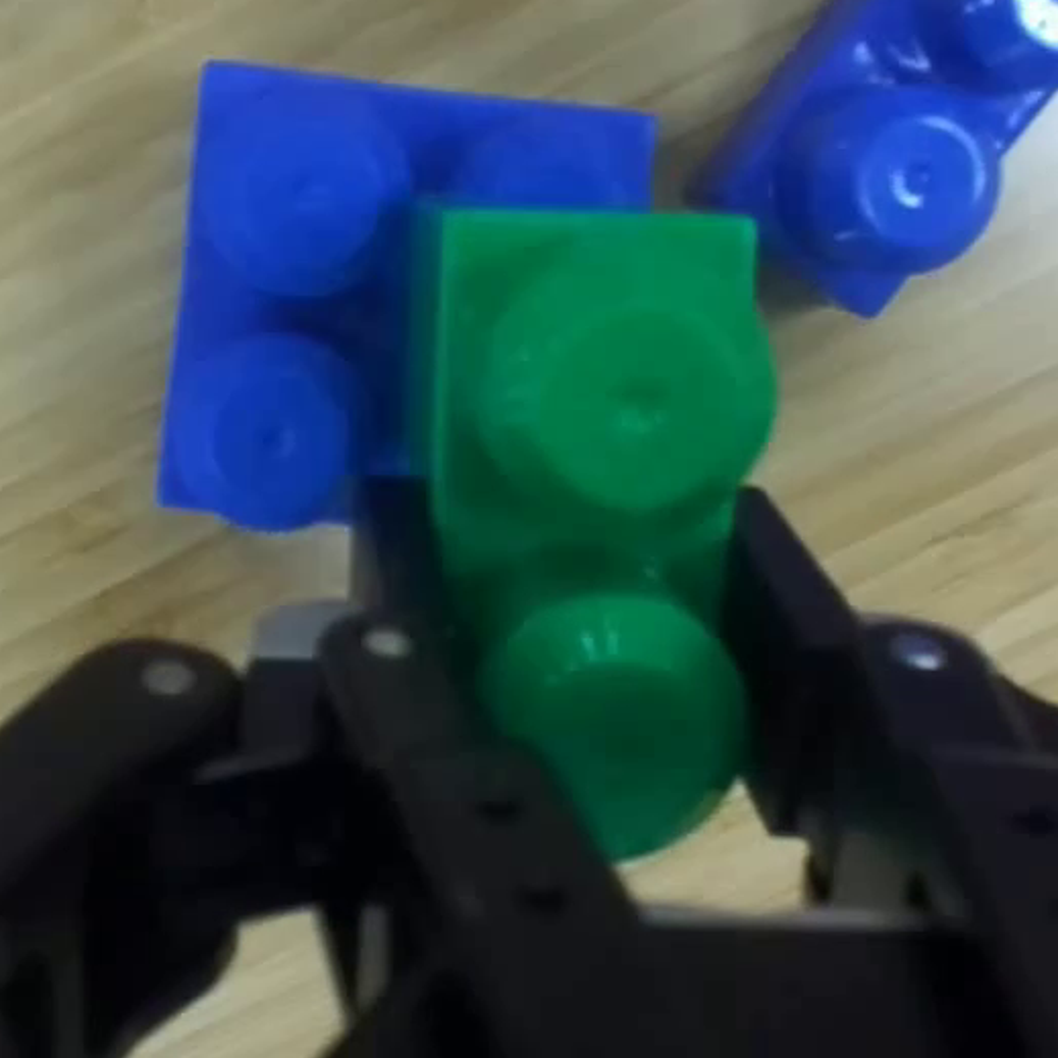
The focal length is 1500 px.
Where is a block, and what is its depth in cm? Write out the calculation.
Location: (588, 339)
Endpoints: (432, 530), (726, 538)
Size in pixels = sqrt((726 - 432)^2 + (538 - 530)^2) = 294 px
True size ≈ 3.0 cm
Depth = focal length * true size / size in pixels = 1500 * 3.0 / 294 = 15.3 cm
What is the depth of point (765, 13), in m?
0.237
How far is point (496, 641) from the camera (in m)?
0.145
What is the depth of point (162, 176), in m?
0.241
